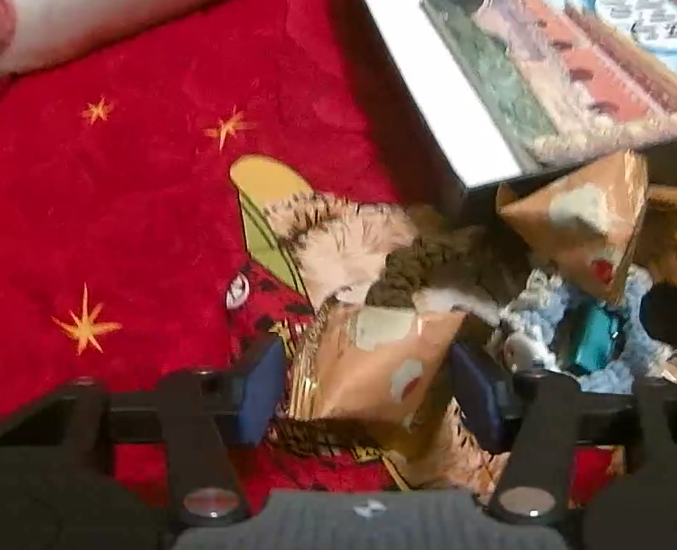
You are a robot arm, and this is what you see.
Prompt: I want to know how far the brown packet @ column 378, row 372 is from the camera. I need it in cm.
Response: The brown packet @ column 378, row 372 sits about 14.4 centimetres away.

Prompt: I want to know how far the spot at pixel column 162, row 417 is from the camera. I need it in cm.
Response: The spot at pixel column 162, row 417 sits about 8.9 centimetres away.

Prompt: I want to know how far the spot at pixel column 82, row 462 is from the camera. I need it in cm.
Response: The spot at pixel column 82, row 462 sits about 7.0 centimetres away.

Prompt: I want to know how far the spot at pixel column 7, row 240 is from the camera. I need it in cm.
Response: The spot at pixel column 7, row 240 sits about 21.4 centimetres away.

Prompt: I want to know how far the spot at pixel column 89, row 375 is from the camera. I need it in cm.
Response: The spot at pixel column 89, row 375 sits about 18.4 centimetres away.

